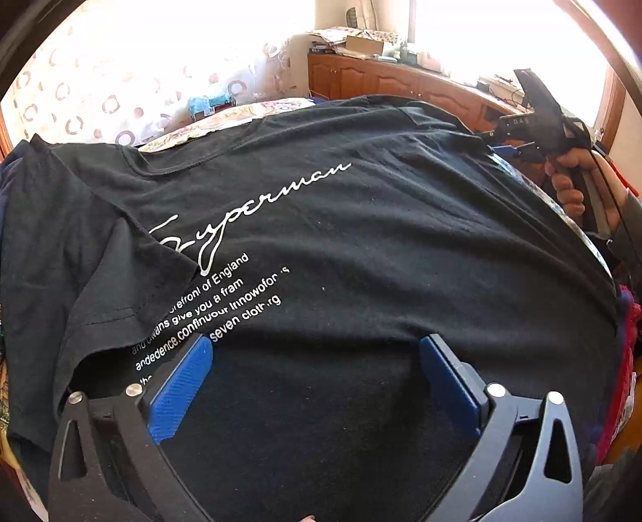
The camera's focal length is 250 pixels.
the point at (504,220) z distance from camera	16.3 centimetres
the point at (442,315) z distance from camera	11.7 centimetres
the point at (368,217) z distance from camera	15.9 centimetres
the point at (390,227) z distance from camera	15.4 centimetres
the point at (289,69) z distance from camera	151.9 centimetres
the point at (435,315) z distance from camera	11.8 centimetres
